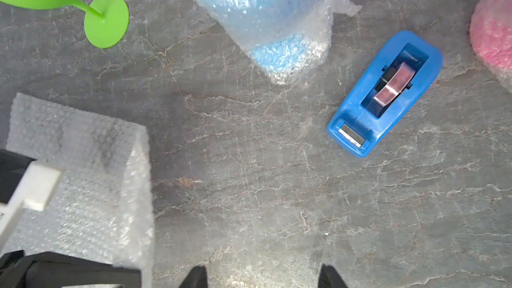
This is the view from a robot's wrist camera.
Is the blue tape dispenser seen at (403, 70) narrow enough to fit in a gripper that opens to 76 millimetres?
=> Yes.
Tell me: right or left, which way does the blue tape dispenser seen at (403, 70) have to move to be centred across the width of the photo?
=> Left.
